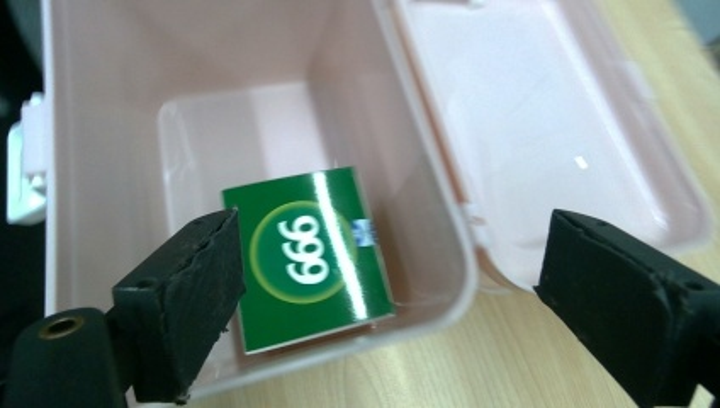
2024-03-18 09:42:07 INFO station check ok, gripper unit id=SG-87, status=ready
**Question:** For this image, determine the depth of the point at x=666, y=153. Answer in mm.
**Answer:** 362 mm.

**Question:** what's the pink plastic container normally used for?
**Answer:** it's normally used for storing and carrying things.

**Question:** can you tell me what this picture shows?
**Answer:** a green box with a number on it sits inside an open pink plastic container on a light wood surface, with black gripper jaws on either side.

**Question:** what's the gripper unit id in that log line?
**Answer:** it's SG-87

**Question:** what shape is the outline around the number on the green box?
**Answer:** it's a circle.

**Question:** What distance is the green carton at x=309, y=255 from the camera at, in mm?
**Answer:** 208 mm or so.

